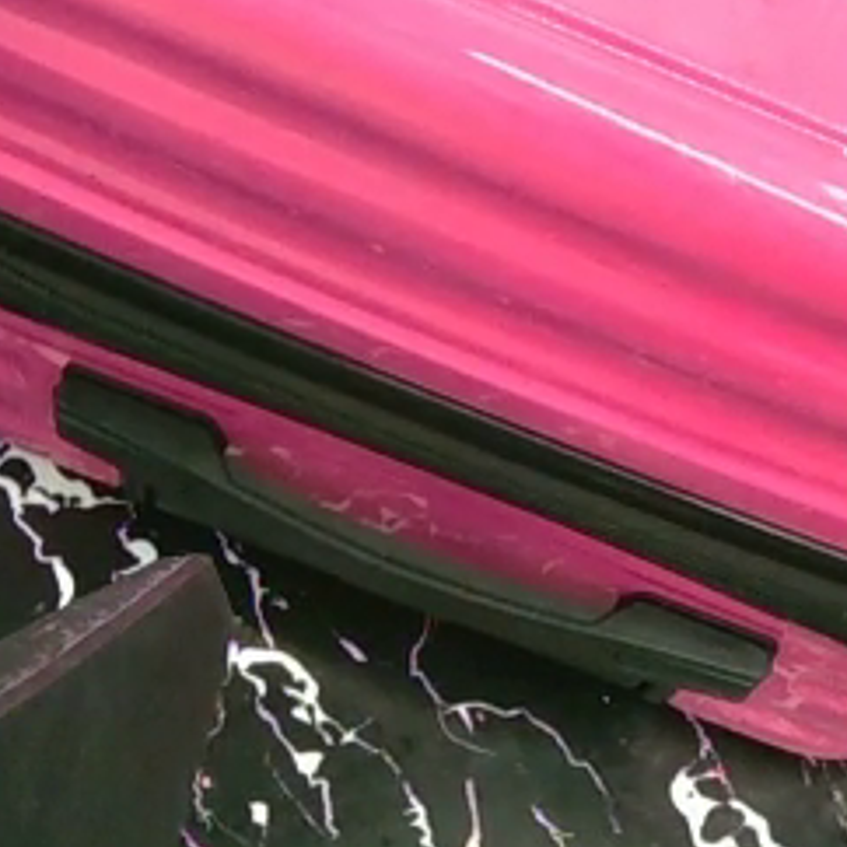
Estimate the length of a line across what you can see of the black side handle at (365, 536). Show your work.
Real span ≈ 21.0 cm
Edges: (59, 415), (752, 689)
Apparent span = √((752 − 59)² + (689 − 415)²) = 745 px
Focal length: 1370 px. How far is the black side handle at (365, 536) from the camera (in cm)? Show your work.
Distance from the camera = focal length × real span ÷ apparent span = 1370 × 21.0 ÷ 745 = 38.6 cm
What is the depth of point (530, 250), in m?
0.297
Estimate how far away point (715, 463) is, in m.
0.333
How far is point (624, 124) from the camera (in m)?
0.270
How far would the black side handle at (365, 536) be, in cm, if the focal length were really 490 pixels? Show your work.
Distance from the camera = focal length × real span ÷ apparent span = 490 × 21.0 ÷ 745 = 13.8 cm
